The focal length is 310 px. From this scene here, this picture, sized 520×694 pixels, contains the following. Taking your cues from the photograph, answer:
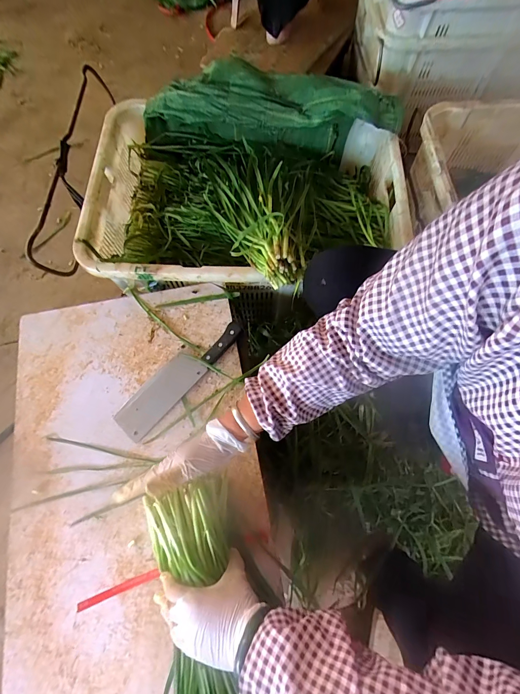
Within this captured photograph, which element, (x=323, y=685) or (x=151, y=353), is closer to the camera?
(x=323, y=685)

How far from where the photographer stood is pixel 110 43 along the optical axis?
116.6 centimetres

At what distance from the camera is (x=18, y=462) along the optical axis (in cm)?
51.8

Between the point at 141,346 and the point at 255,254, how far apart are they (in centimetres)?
27.4

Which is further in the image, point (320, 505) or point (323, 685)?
point (320, 505)

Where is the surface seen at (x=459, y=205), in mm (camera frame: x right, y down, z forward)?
(155, -110, 241)

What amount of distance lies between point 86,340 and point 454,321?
1.929 feet

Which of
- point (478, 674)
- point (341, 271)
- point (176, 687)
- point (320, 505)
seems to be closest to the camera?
point (478, 674)

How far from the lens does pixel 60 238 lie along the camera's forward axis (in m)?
1.025

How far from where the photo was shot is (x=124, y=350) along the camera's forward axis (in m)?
0.582

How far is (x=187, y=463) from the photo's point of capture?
1.305ft

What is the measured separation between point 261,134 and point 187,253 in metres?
0.328

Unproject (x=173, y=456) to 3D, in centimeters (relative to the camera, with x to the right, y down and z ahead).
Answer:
(-11.6, 14.6, 41.4)

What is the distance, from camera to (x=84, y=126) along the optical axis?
40.15 inches

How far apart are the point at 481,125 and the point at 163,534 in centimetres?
110.9

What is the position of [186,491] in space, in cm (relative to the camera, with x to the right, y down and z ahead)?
(-10.2, 20.1, 43.3)

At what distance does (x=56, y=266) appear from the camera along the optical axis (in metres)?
1.024

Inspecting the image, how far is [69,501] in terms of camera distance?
19.84 inches

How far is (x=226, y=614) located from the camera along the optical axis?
14.14 inches

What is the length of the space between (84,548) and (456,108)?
1.150 m

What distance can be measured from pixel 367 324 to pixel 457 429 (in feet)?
0.823

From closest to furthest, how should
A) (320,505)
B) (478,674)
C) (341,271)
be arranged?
(478,674) < (341,271) < (320,505)
